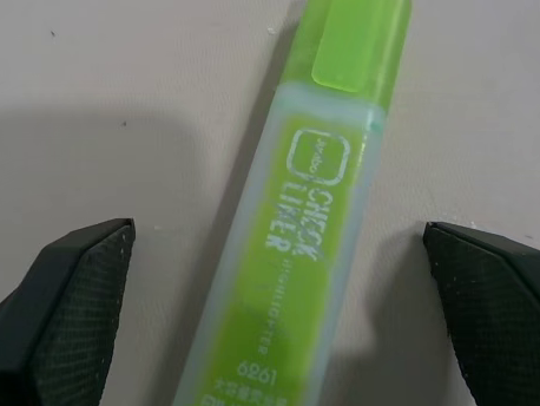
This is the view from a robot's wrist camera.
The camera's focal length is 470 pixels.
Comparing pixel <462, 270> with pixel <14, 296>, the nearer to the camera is pixel <14, 296>.
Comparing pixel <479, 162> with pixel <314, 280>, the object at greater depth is pixel <479, 162>.
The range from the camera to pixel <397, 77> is 4.7 in.
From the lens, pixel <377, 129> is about 3.7 in away.
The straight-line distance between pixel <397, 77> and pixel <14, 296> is 3.9 in.
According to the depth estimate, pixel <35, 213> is 4.1 in from the camera.
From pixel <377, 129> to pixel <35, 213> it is 3.1 in.
